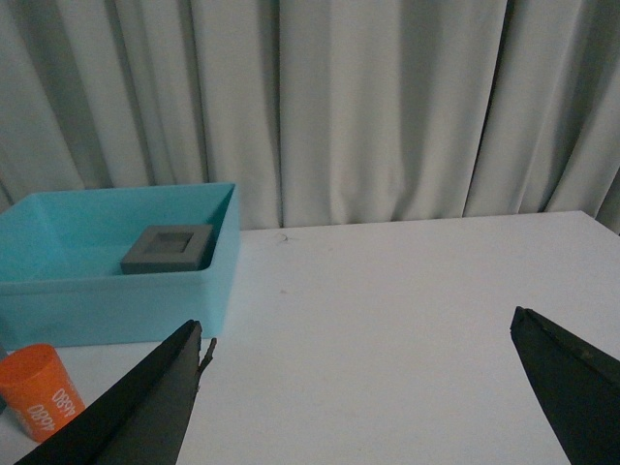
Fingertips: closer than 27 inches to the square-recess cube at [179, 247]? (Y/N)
Y
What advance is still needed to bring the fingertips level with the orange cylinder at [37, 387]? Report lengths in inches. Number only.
5.4
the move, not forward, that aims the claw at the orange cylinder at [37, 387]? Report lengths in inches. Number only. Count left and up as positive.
[9.4, -7.9]
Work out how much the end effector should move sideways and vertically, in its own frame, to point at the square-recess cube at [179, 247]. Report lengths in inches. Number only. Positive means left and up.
[6.8, -7.3]
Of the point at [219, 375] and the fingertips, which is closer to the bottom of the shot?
the point at [219, 375]
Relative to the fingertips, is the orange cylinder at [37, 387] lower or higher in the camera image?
lower
